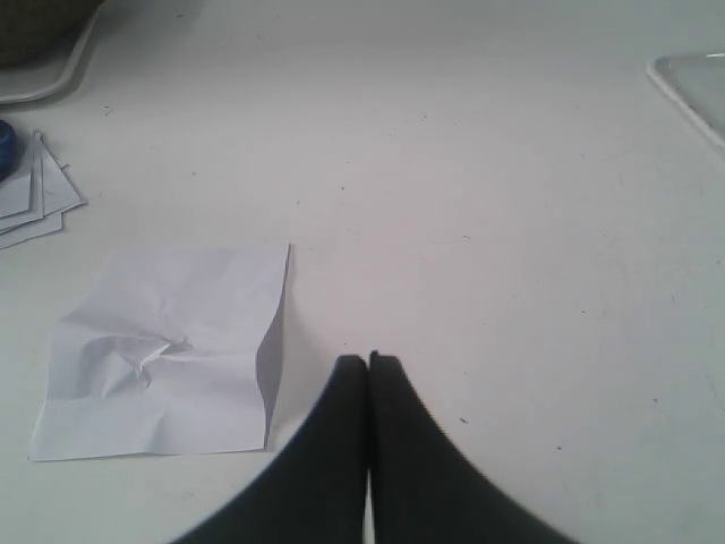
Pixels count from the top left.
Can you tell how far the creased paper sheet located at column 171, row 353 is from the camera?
268 mm
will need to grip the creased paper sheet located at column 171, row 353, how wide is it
107 mm
